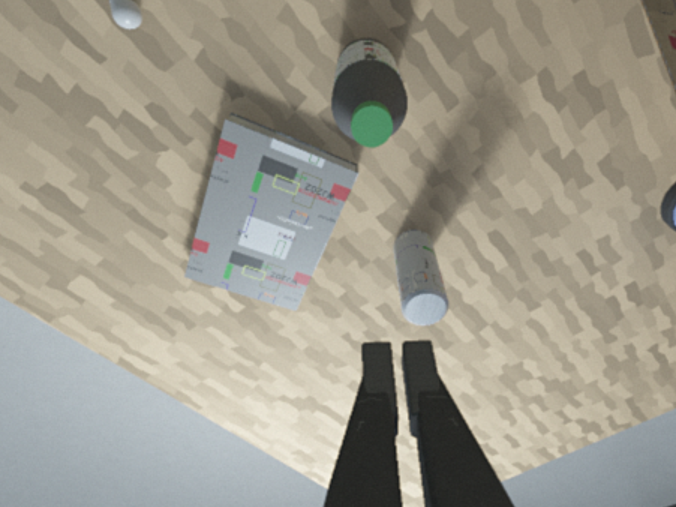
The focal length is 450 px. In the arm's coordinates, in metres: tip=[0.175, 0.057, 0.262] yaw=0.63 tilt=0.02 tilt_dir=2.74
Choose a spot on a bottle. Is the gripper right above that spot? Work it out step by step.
Bottle: at (367, 90)
Going straight down, the gripper lands at: (370, 112)
Gap right in the image ~ -0.002 m
Gap up in the image ~ 0.008 m
Image right, in the arm's axes = (cos(yaw), sin(yaw)) = (cos(0.63), sin(0.63)) = (0.808, 0.589)
Image up, in the arm's axes = (-sin(yaw), cos(yaw)) = (-0.589, 0.808)
Move = gap right * image right + gap up * image up = -0.002 * (0.808, 0.589) + 0.008 * (-0.589, 0.808) = (-0.006, 0.005) m
Goal = tip + move = (0.175, 0.057) + (-0.006, 0.005) = (0.169, 0.062) m
Length of the move = sqrt((-0.006)**2 + 0.005**2) = 0.008 m
Lined up (within 0.02 m)? 0.008 < 0.02, so yes
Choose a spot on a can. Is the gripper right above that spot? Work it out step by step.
Can: at (420, 278)
Going straight down, the gripper lands at: (370, 112)
Gap right in the image ~ 0.056 m
Gap up in the image ~ -0.204 m
Image right, in the arm's axes = (cos(yaw), sin(yaw)) = (cos(0.63), sin(0.63)) = (0.808, 0.589)
Image up, in the arm's axes = (-sin(yaw), cos(yaw)) = (-0.589, 0.808)
Move = gap right * image right + gap up * image up = 0.056 * (0.808, 0.589) + (-0.204) * (-0.589, 0.808) = (0.165, -0.132) m
Goal = tip + move = (0.175, 0.057) + (0.165, -0.132) = (0.340, -0.075) m
Length of the move = sqrt(0.165**2 + (-0.132)**2) = 0.211 m
Lined up (within 0.02 m)? 0.211 >= 0.02, so no
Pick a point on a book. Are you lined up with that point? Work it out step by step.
Book: at (267, 213)
Going straight down, the gripper lands at: (370, 112)
Gap right in the image ~ -0.121 m
Gap up in the image ~ -0.164 m
Image right, in the arm's axes = (cos(yaw), sin(yaw)) = (cos(0.63), sin(0.63)) = (0.808, 0.589)
Image up, in the arm's axes = (-sin(yaw), cos(yaw)) = (-0.589, 0.808)
Move = gap right * image right + gap up * image up = -0.121 * (0.808, 0.589) + (-0.164) * (-0.589, 0.808) = (-0.001, -0.204) m
Goal = tip + move = (0.175, 0.057) + (-0.001, -0.204) = (0.174, -0.147) m
Length of the move = sqrt((-0.001)**2 + (-0.204)**2) = 0.204 m
Lined up (within 0.02 m)? 0.204 >= 0.02, so no
